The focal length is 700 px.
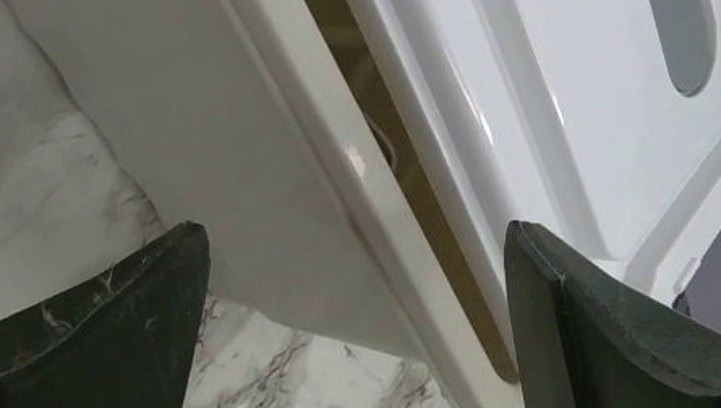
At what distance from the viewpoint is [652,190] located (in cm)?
21.9

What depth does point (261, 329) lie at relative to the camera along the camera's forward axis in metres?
0.328

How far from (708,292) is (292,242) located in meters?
0.661

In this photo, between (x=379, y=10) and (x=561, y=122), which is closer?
(x=379, y=10)

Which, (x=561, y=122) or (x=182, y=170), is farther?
(x=182, y=170)

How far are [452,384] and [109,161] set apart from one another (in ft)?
0.517

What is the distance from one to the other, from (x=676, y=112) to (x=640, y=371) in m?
0.176

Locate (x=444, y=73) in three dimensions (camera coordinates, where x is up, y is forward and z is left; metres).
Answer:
(0.030, 0.159, -0.019)

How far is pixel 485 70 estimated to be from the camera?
16.7 cm

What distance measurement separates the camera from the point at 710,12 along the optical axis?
23.6cm

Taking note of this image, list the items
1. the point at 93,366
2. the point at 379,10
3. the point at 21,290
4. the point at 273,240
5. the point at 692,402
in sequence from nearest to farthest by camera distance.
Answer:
the point at 692,402
the point at 93,366
the point at 379,10
the point at 273,240
the point at 21,290

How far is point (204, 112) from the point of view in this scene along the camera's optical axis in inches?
7.52

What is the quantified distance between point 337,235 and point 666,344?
4.36 inches

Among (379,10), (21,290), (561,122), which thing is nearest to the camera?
(379,10)

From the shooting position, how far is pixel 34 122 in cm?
25.0

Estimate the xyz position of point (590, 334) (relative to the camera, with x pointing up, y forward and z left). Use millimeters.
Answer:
(-17, 91, -30)

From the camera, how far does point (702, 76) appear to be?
0.781 feet

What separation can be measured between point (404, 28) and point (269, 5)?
32 mm

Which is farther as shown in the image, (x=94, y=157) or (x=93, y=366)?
(x=94, y=157)

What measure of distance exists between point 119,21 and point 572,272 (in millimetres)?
140

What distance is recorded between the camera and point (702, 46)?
9.31 inches

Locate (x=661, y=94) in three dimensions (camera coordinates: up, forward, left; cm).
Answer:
(3.5, 22.0, -9.8)

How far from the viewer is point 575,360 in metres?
0.099
